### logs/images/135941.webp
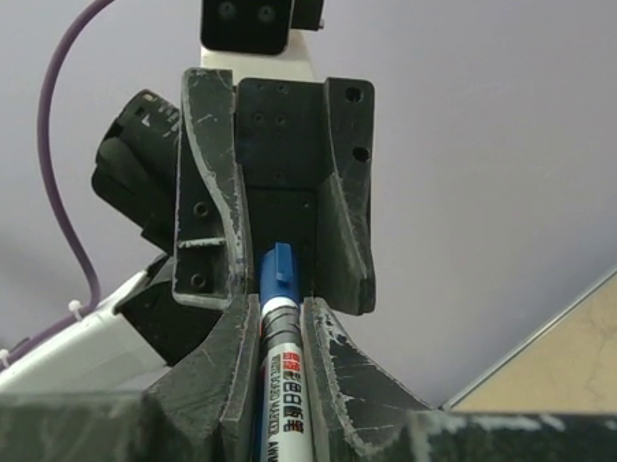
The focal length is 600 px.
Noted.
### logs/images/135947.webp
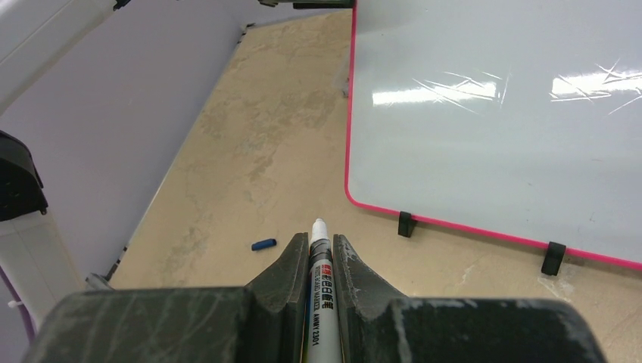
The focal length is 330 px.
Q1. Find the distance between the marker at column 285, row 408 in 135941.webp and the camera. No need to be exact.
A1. 0.10 meters

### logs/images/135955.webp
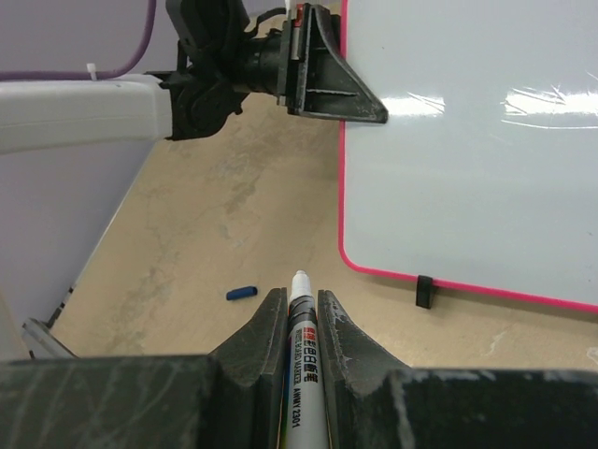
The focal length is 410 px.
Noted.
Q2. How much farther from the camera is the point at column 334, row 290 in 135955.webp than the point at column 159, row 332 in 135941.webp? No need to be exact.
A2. 0.07 meters

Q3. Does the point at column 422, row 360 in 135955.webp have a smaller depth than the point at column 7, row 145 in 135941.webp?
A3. yes

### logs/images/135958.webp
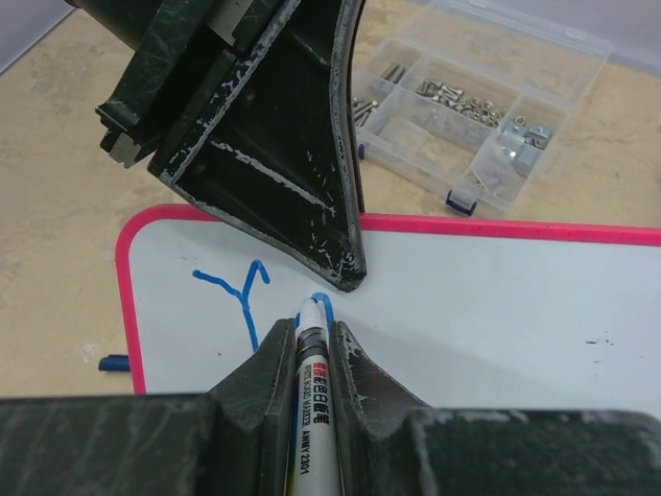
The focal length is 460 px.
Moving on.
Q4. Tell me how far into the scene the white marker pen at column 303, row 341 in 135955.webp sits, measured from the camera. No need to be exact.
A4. 0.11 meters

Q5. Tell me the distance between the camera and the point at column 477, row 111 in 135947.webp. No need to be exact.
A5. 0.33 meters

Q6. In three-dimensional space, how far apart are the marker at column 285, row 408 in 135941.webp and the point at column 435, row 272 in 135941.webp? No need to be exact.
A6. 0.69 meters

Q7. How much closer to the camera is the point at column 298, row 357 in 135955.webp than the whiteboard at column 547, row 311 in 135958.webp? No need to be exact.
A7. 0.07 meters

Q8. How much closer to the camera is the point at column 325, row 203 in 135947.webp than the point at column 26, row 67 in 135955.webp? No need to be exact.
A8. 0.17 meters

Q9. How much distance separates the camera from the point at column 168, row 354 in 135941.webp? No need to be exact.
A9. 0.39 meters

